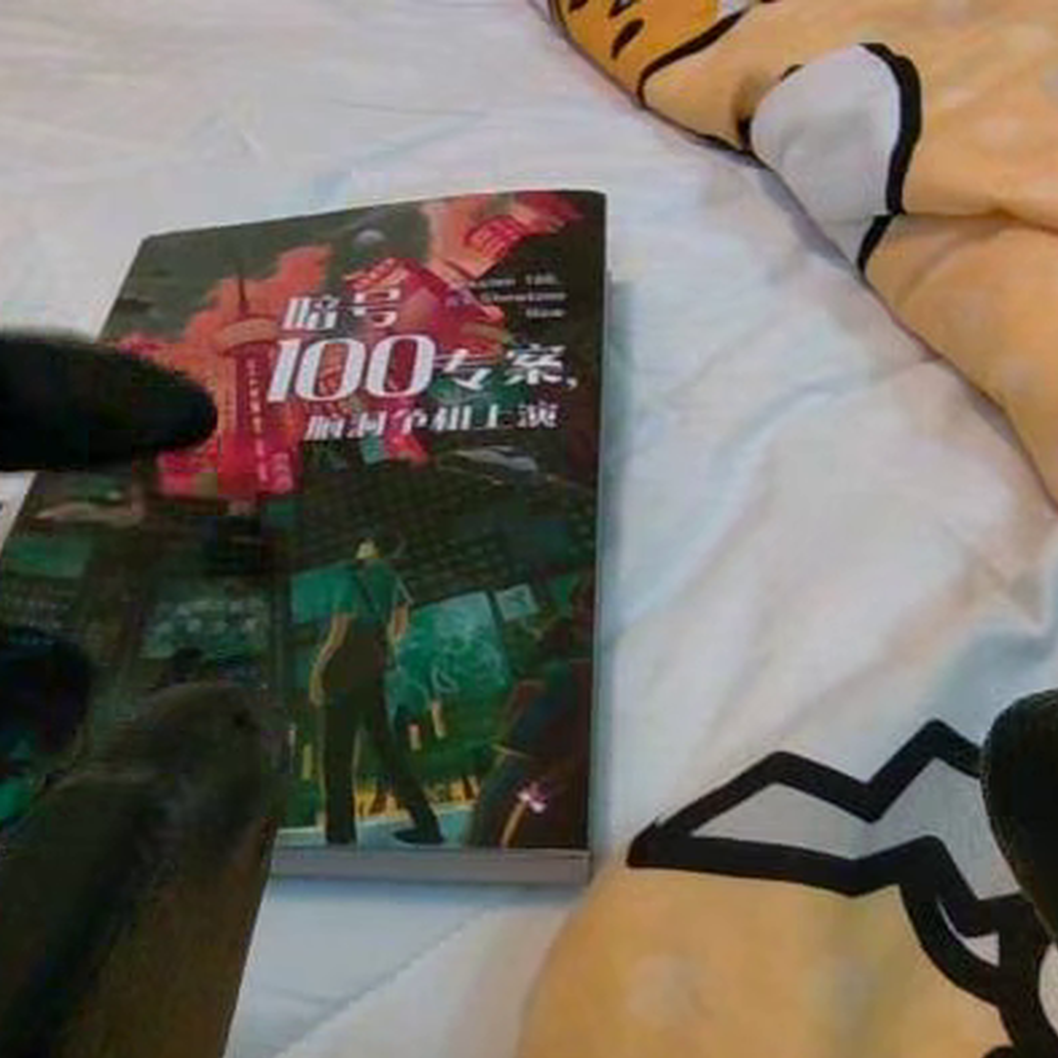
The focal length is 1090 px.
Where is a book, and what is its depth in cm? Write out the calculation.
Location: (307, 511)
Opposite edges: (23, 513), (600, 523)
Span in the image = √((600 − 23)² + (523 − 513)²) = 577 px
Physical span ≈ 13.8 cm
Distance from the camera = focal length × physical span / span in the image = 1090 × 13.8 / 577 = 26.1 cm
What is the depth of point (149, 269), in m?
0.310
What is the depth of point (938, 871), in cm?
16.8
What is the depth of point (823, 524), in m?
0.247
